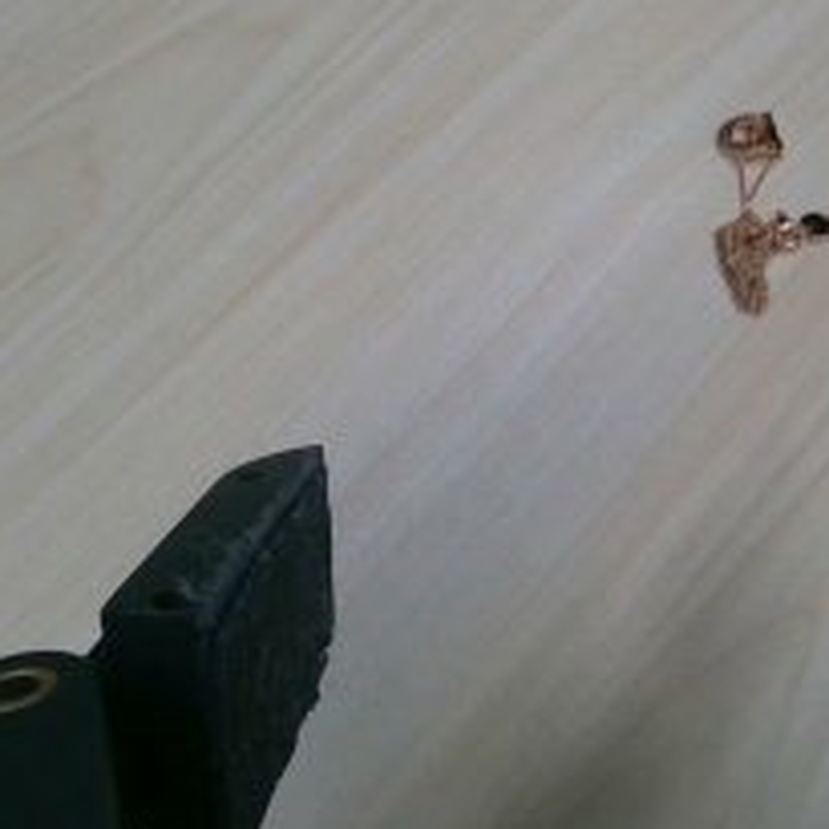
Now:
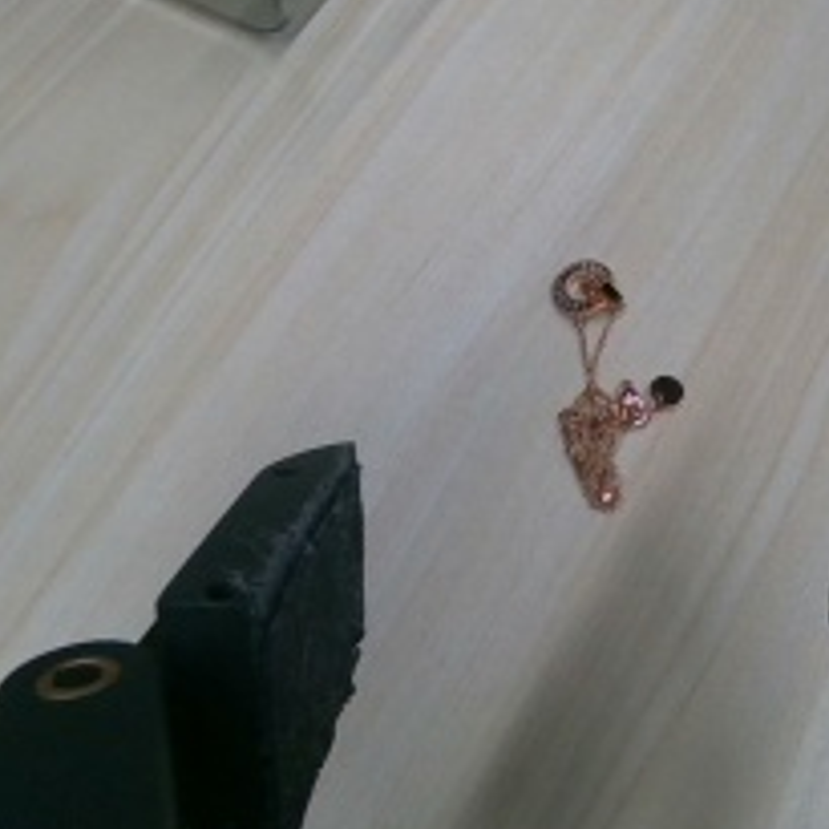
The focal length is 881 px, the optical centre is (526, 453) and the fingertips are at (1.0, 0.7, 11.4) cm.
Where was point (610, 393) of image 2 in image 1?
[765, 219]
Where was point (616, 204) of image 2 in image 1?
[782, 76]
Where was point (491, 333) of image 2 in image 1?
[658, 161]
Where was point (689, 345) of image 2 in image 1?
out of view
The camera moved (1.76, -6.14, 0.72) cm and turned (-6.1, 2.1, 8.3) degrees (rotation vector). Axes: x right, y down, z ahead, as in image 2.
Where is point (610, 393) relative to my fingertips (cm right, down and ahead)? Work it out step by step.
Same point in image 1: (765, 219)
Lens distortion: small
Corrected for the turn = (765, 219) rotated by (6.1, -2.1, -8.3) degrees = (695, 87)
Shift in y = 87 - 393 = -306 px
Pixels from centre = 87 - 453 = -366 px
Depth = (focal length · move down - pixels from centre · move ahead) / shift = (881 · (-6.14) - (-366) · 0.72) / (-306) = (-5409.34 - (-263.52)) / (-306) = -5145.82 / (-306) = 16.8 cm
Right of the camera = (x - centre x) · depth / focal length = (610 - 526) · 16.8 / 881 = 1.6 cm
Down from the camera = (y - centre y) · depth / focal length = (393 - 453) · 16.8 / 881 = -1.1 cm
Offset = (right, down, depth) - fingertips = (1.6, -1.1, 16.8) - (1.0, 0.7, 11.4) = (0.6, -1.8, 5.4) cm
Would the fingertips close on that exact spot? no
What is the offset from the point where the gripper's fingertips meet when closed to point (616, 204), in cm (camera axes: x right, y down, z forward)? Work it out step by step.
Same point in image 1: (782, 76)
Lens distortion: small
Corrected for the turn = (782, 76) rotated by (6.1, -2.1, -8.3) degrees = (694, -69)
Shift in y = -69 - 204 = -273 px
Pixels from centre = -69 - 453 = -522 px
Depth = (focal length · move down - pixels from centre · move ahead) / shift = (881 · (-6.14) - (-522) · 0.72) / (-273) = (-5409.34 - (-375.84)) / (-273) = -5033.5 / (-273) = 18.4 cm
Right of the camera = (x - centre x) · depth / focal length = (616 - 526) · 18.4 / 881 = 1.9 cm
Down from the camera = (y - centre y) · depth / focal length = (204 - 453) · 18.4 / 881 = -5.2 cm
Offset = (right, down, depth) - fingertips = (1.9, -5.2, 18.4) - (1.0, 0.7, 11.4) = (0.9, -5.9, 7.0) cm
Would the fingertips close on that exact spot? no
